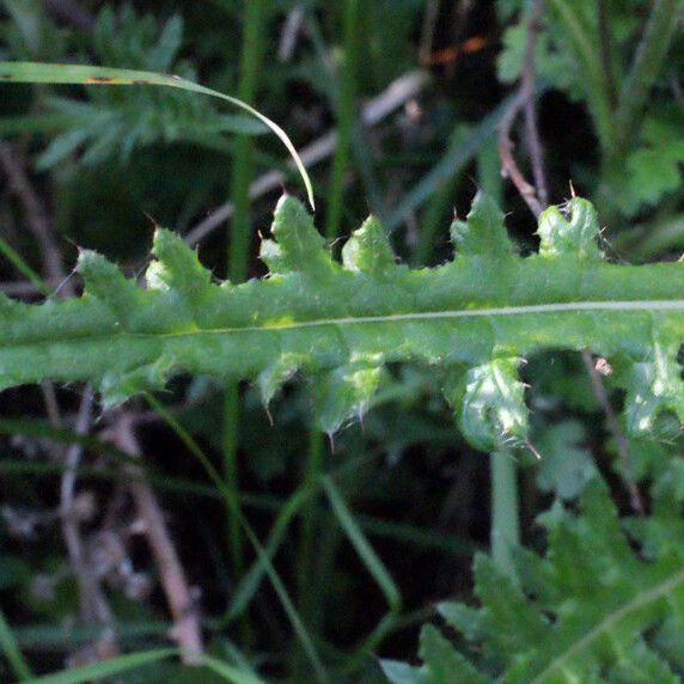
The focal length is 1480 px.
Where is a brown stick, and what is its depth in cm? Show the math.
Pixel: (162, 549)
Edge pixels: (121, 415), (197, 664)
Apparent size = √((197 − 121)² + (664 − 415)²) = 260 px
Physical size ≈ 10.1 cm
Distance = focal length × physical size / apparent size = 1480 × 10.1 / 260 = 57.5 cm
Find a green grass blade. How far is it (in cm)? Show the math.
Pixel: (250, 536)
Edge pixels: (147, 392), (327, 679)
Apparent size = √((327 − 147)² + (679 − 392)²) = 339 px
Physical size ≈ 11.3 cm
Distance = focal length × physical size / apparent size = 1480 × 11.3 / 339 = 49.3 cm
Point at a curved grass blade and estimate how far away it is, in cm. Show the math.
Pixel: (107, 667)
Edge pixels: (36, 683), (177, 651)
Apparent size = √((177 − 36)² + (683 − 651)²) = 145 px
Physical size ≈ 4.4 cm
Distance = focal length × physical size / apparent size = 1480 × 4.4 / 145 = 44.9 cm
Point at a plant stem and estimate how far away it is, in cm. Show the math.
Pixel: (504, 511)
Edge pixels: (502, 447), (508, 575)
Apparent size = √((508 − 502)² + (575 − 447)²) = 128 px
Physical size ≈ 4.5 cm
Distance = focal length × physical size / apparent size = 1480 × 4.5 / 128 = 52.0 cm
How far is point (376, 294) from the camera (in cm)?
40.6
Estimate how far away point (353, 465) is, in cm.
57.5
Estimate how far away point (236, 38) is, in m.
0.627
